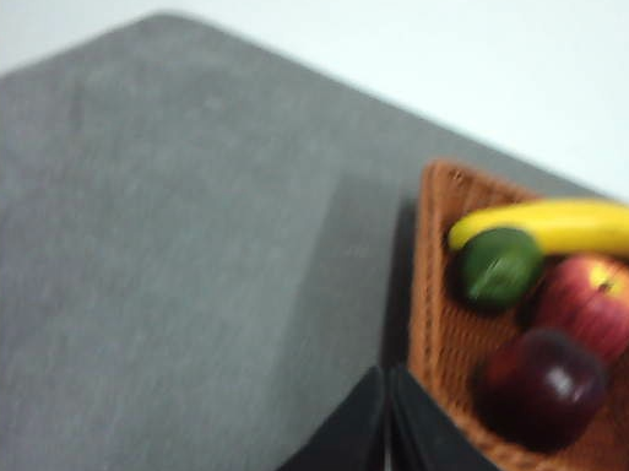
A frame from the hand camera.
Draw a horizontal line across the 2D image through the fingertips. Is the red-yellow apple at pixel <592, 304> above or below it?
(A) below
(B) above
(B)
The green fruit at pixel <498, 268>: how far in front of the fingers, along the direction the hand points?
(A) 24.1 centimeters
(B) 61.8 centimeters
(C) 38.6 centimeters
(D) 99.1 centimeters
(A)
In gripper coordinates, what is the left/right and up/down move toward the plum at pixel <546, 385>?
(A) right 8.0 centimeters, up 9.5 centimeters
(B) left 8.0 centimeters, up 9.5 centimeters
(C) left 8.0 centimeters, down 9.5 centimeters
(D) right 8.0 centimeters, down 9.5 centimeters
(D)
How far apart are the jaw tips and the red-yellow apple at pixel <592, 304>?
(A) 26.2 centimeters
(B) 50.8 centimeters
(A)
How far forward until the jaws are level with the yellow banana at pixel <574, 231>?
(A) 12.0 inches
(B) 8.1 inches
(A)
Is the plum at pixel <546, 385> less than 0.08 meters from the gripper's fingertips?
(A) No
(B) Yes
(A)
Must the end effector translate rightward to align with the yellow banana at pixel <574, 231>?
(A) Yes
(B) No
(A)
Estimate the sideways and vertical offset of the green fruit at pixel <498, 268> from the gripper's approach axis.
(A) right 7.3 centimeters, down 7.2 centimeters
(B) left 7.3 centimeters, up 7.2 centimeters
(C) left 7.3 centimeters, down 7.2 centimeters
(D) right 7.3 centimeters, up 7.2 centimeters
(A)
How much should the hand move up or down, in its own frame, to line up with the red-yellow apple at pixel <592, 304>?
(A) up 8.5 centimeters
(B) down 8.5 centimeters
(B)
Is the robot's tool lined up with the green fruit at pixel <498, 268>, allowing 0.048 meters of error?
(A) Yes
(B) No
(B)
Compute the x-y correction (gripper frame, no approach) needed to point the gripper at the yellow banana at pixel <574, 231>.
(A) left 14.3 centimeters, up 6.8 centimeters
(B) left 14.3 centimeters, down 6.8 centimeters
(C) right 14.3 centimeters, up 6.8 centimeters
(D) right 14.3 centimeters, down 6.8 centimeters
(D)
